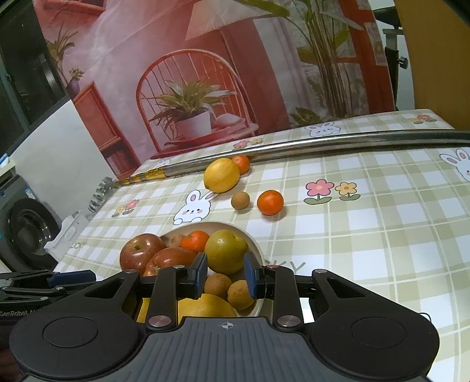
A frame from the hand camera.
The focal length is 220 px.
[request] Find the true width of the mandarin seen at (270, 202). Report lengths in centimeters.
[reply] 3.6 cm
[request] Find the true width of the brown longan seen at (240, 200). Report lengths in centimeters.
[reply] 2.9 cm
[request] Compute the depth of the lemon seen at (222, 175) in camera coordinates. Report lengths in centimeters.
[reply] 35.5 cm
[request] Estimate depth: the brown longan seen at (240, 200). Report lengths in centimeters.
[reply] 31.9 cm
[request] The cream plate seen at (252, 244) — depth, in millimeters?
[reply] 228 mm
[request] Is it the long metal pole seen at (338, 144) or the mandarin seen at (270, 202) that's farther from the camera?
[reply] the long metal pole
